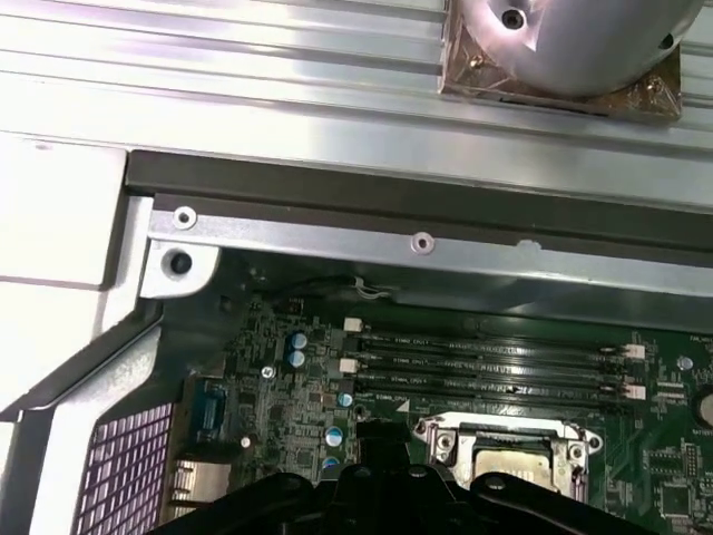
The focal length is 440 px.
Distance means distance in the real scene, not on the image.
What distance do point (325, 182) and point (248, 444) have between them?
167 millimetres

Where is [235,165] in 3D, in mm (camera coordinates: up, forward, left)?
(23, 94, 26)

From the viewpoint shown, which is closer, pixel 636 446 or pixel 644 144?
pixel 636 446

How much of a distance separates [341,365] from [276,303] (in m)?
0.050

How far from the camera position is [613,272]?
0.096 meters

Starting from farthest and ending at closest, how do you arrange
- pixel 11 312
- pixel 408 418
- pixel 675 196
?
pixel 675 196 → pixel 408 418 → pixel 11 312

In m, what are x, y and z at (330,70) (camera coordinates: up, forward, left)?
(0.134, 0.291, 0.017)

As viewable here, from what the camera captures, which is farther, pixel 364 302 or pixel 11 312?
pixel 364 302

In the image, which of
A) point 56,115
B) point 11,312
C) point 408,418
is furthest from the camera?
point 56,115

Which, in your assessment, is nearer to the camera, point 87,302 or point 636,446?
point 87,302

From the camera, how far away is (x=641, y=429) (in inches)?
9.44

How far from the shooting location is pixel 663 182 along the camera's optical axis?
0.291 metres

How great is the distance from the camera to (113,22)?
0.279m

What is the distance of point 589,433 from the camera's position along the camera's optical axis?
23.8cm

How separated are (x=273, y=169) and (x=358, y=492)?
7.7 cm

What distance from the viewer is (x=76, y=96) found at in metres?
0.265

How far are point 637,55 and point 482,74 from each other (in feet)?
0.293

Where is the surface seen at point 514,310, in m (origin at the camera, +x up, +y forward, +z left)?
(-0.020, 0.238, -0.085)

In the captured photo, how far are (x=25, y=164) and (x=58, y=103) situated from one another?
22.0cm

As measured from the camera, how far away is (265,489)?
10.6 centimetres

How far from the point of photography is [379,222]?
0.095 m

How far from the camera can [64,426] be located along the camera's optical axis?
9.7cm

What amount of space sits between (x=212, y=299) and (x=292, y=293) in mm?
95
